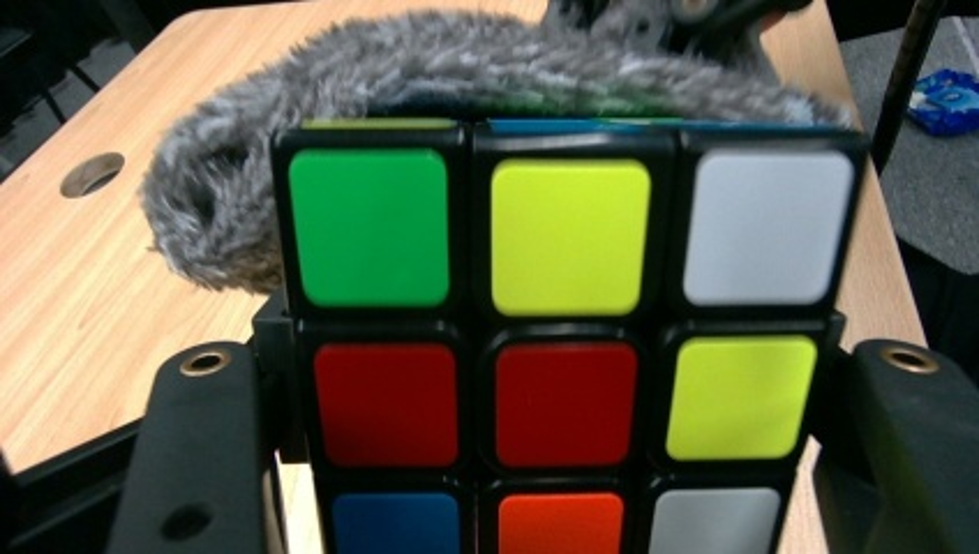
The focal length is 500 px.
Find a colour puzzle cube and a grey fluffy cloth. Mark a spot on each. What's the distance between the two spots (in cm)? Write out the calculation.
Colour puzzle cube: at (562, 275), depth: about 6.6 cm
Grey fluffy cloth: at (585, 81), depth: about 8.0 cm
Gap across the image: about 3.2 cm
Depth gap = 8.0 - 6.6 = 1.4 cm
Total distance = sqrt(gap across the image^2 + depth gap^2) = sqrt(3.2^2 + 1.4^2) = 3.5 cm
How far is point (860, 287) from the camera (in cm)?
21.6
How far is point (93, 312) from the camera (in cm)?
28.8
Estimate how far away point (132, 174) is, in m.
0.37
